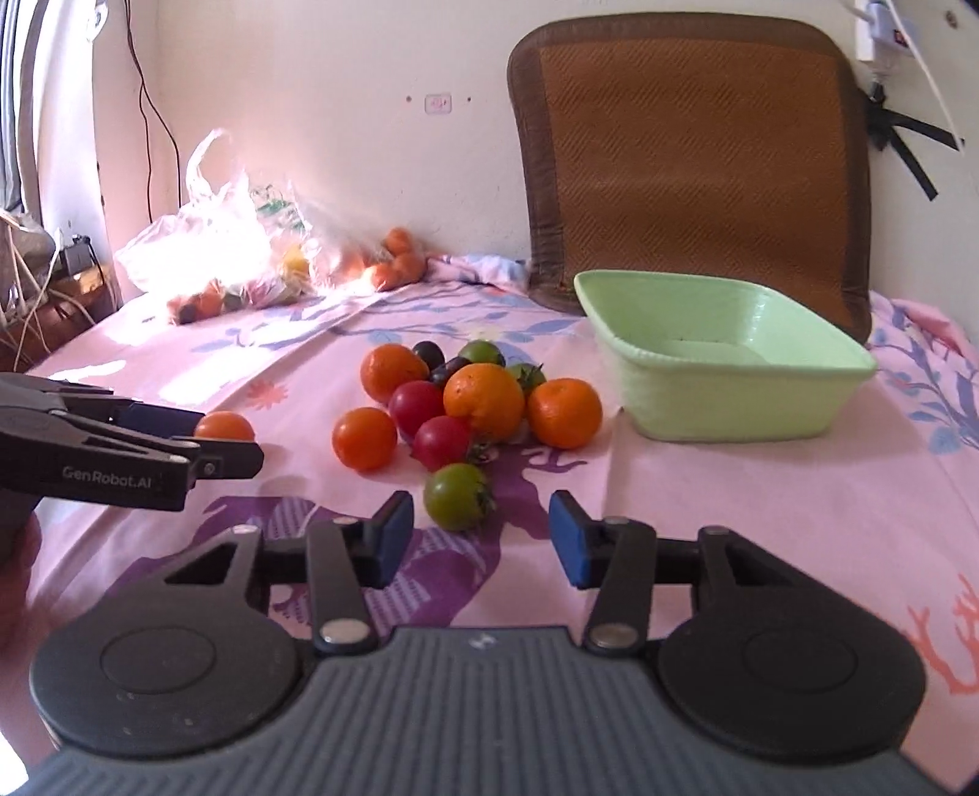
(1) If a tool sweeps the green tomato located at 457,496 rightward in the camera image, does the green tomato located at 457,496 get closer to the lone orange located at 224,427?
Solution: No
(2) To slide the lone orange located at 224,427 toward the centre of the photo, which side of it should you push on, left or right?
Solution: Left
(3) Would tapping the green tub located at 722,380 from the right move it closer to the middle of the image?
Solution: Yes
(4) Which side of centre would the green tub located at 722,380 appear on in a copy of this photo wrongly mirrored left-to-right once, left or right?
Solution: Left
